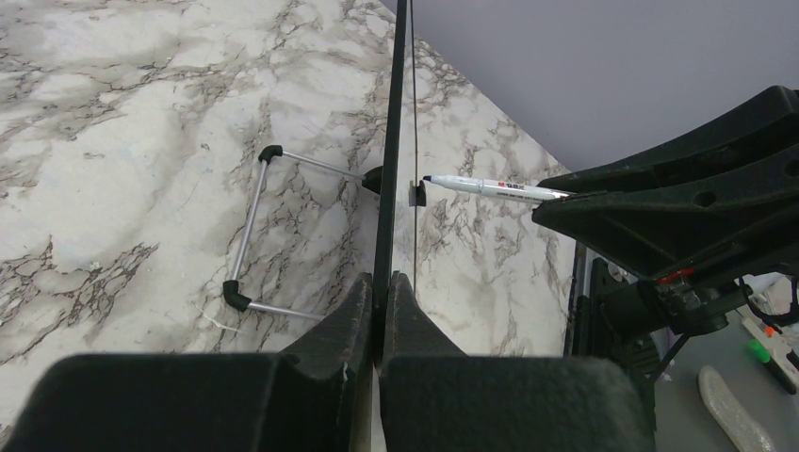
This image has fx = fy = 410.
* **side offset from the gripper to the white marker (meters; positive means right):** 0.059
* **forward gap from the fingertips along the gripper's axis to the white marker (meters):** 0.084
